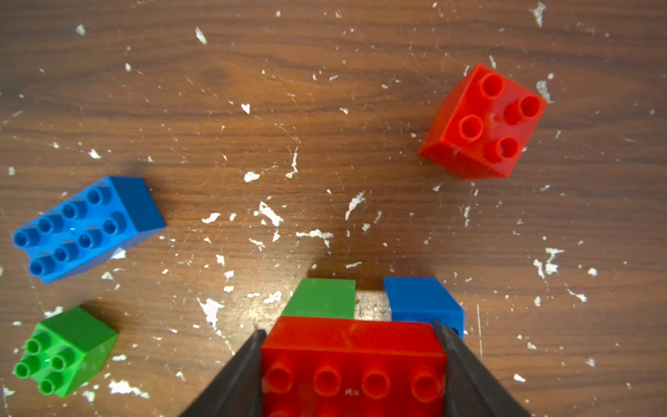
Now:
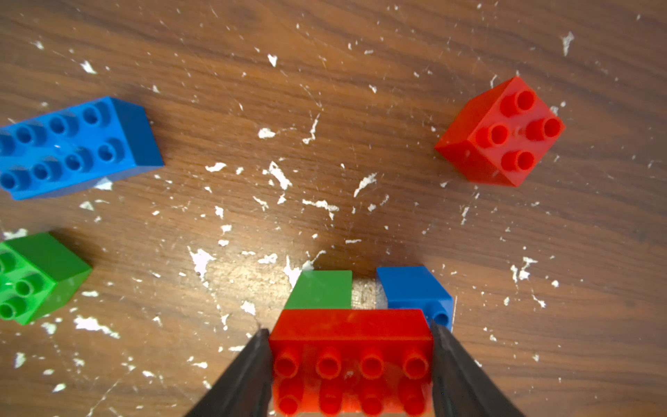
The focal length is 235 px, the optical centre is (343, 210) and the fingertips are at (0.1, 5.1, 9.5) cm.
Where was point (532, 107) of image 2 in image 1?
[501, 91]
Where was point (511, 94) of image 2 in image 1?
[475, 83]
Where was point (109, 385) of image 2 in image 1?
out of view
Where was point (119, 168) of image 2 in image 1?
[124, 237]
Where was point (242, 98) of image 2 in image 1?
[225, 149]
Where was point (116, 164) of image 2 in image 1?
[121, 235]
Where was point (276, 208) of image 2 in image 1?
[272, 246]
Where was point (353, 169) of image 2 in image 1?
[340, 192]
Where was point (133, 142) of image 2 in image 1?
[133, 212]
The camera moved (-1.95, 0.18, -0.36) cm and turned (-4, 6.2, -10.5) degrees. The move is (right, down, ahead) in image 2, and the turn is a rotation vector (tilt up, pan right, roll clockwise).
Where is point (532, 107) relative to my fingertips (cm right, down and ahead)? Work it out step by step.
Match in image 1: (501, 91)
Lens distortion: small
Without the rotation = (501, 91) rotated by (4, -6.2, 10.5) degrees = (490, 107)
Shift in x = 490 - 532 = -42 px
Pixels from centre = 490 - 343 = 147 px
Depth = (focal length * move right - pixels from centre * move ahead) / shift = (235 * (-1.95) - 147 * (-0.36)) / (-42) = (-458.25 - (-52.92)) / (-42) = -405.33 / (-42) = 9.7 cm
Right of the camera ~ 7.7 cm
Down from the camera ~ -3.9 cm
Offset = (right, down, depth) - fingertips = (7.7, -3.9, 9.7) - (0.1, 5.1, 9.5) = (7.6, -9.0, 0.2) cm
Is that point where the fingertips would close? no
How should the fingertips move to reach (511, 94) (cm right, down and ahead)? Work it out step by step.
Match in image 1: (475, 83)
Lens distortion: small
Without the rotation = (475, 83) rotated by (4, -6.2, 10.5) degrees = (469, 93)
Shift in x = 469 - 511 = -42 px
Pixels from centre = 469 - 343 = 126 px
Depth = (focal length * move right - pixels from centre * move ahead) / shift = (235 * (-1.95) - 126 * (-0.36)) / (-42) = (-458.25 - (-45.36)) / (-42) = -412.89 / (-42) = 9.8 cm
Right of the camera ~ 7.0 cm
Down from the camera ~ -4.6 cm
Offset = (right, down, depth) - fingertips = (7.0, -4.6, 9.8) - (0.1, 5.1, 9.5) = (6.9, -9.7, 0.3) cm
Is that point where the fingertips would close? no
